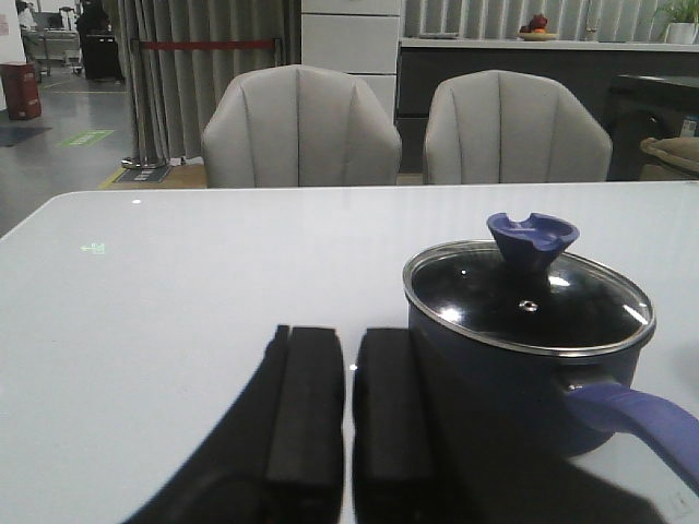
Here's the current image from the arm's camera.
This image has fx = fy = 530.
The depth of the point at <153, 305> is 535mm.
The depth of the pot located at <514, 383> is 327mm.
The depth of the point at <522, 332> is 330mm.
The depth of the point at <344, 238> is 714mm.
